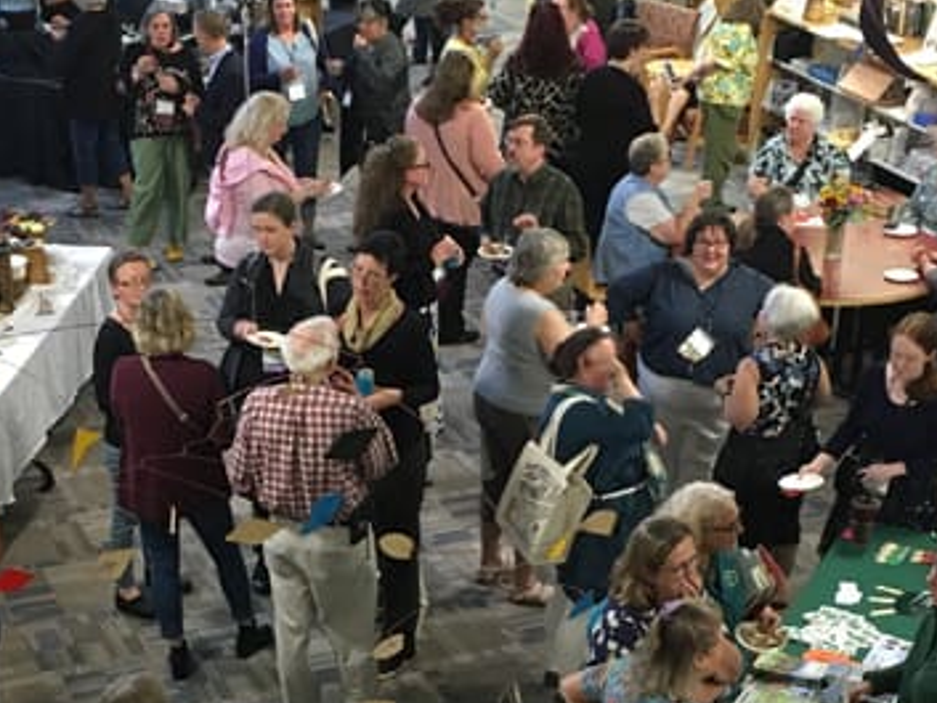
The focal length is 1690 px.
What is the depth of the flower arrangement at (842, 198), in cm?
728.9
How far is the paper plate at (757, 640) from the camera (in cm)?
450.4
